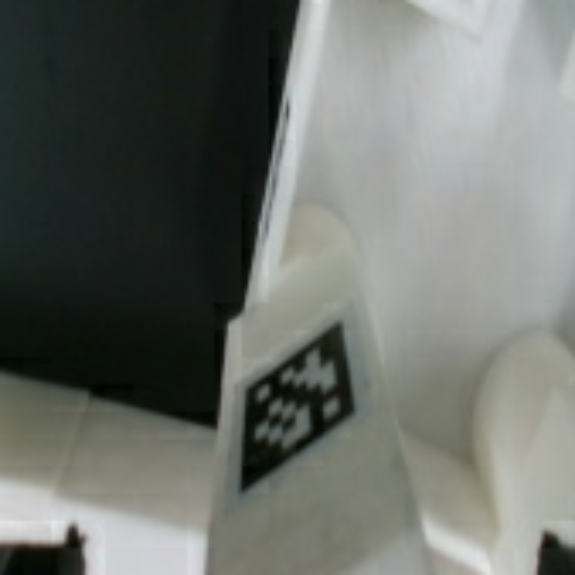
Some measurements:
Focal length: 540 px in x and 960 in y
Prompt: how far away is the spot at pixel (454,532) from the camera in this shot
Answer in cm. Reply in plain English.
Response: The depth of the spot at pixel (454,532) is 14.4 centimeters.

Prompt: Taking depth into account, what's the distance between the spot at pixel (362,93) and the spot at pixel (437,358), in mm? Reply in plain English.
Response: The estimated distance from the spot at pixel (437,358) to the spot at pixel (362,93) is 49 millimeters.

